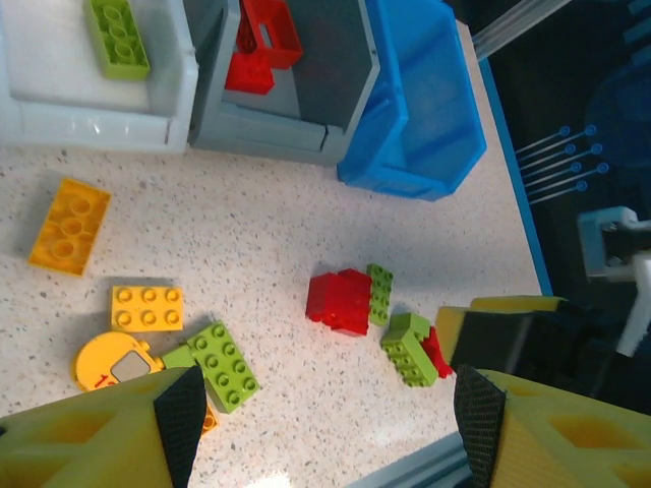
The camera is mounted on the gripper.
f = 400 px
<question>If one sentence says the yellow lego @ column 64, row 244 is not left of centre and another says the yellow lego @ column 64, row 244 is not right of centre, which sentence is wrong, the second or the first?</question>
<answer>the first</answer>
<question>Dragging both straight at the camera, does the red lego @ column 249, row 71 reach it before the yellow lego @ column 64, row 244?</question>
<answer>no</answer>
<question>If the yellow lego @ column 64, row 244 is to end up where the red lego @ column 249, row 71 is now, must it go left or right in the camera view?</question>
<answer>right</answer>
<question>If this photo were turned upside down, which would then appear higher in it: the lime brick @ column 231, row 383 or the yellow lego @ column 64, row 244?</question>
<answer>the lime brick</answer>
<question>If y coordinates were measured upward from the bottom edge of the photo, which of the red lego @ column 249, row 71 or the yellow lego @ column 64, row 244 would have the smaller y?</question>
<answer>the yellow lego</answer>
